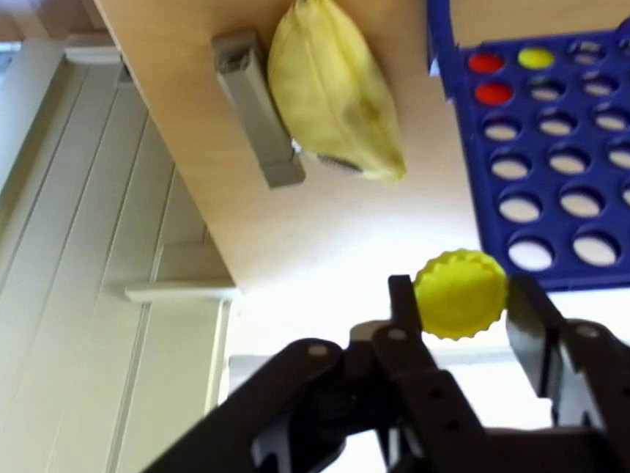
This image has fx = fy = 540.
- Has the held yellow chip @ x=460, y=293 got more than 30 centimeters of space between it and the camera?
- nope
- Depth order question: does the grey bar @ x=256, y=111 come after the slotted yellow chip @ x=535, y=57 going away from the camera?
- yep
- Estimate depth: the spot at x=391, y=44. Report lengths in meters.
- 0.440 meters
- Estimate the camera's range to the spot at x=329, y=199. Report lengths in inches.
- 24.1 inches
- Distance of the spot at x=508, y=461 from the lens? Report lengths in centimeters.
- 7.8 centimeters
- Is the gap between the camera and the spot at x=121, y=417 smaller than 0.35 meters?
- nope
